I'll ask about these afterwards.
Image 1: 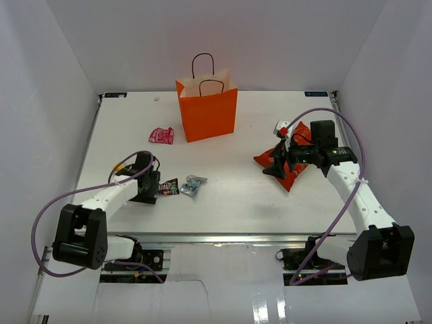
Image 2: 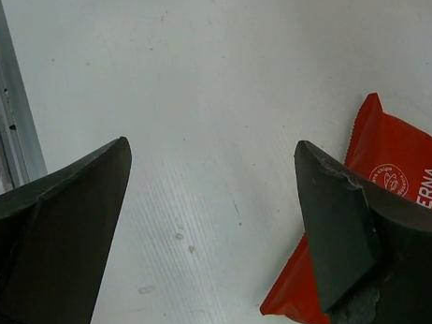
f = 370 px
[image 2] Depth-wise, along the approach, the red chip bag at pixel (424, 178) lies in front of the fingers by 4.1 cm.
